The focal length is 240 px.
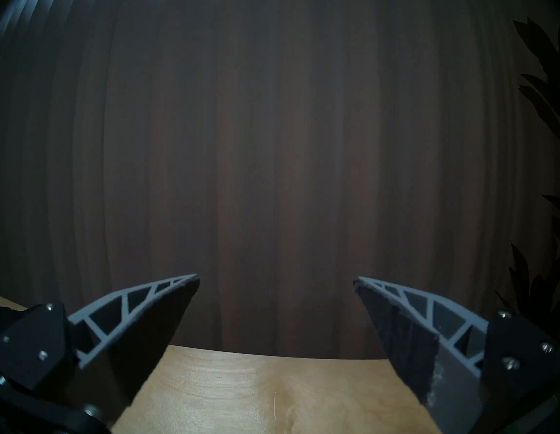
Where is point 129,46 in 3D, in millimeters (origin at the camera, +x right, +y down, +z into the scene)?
(-597, -673, 792)

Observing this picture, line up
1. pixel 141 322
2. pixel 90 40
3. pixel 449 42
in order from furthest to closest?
1. pixel 90 40
2. pixel 449 42
3. pixel 141 322

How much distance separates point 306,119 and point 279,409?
29.52 inches

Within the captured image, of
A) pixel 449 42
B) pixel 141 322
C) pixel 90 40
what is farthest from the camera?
pixel 90 40

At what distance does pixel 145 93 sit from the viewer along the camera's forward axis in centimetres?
81.5

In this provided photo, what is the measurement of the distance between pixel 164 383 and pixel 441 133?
94.6 centimetres

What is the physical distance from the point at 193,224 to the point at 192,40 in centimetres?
68.0

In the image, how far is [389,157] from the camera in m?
0.746

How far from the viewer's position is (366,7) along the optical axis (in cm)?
68.4

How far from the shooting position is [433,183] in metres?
0.746

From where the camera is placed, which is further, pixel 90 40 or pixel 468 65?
pixel 90 40

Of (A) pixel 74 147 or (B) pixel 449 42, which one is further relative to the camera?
(A) pixel 74 147

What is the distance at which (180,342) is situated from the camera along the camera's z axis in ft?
3.050

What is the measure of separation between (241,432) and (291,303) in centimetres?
67.9

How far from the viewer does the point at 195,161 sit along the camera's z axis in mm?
835

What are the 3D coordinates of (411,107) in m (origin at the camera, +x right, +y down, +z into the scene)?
(0.427, -0.355, 0.719)

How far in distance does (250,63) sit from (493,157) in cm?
90.4

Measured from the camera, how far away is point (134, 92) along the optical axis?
0.815 meters

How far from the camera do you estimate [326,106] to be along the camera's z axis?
0.745 meters

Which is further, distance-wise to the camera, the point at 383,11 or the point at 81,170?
the point at 81,170

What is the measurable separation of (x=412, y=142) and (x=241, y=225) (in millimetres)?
641

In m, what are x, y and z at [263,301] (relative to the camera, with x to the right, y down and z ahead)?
(-0.062, 0.314, 0.876)

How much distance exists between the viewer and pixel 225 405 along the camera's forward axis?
0.231 metres
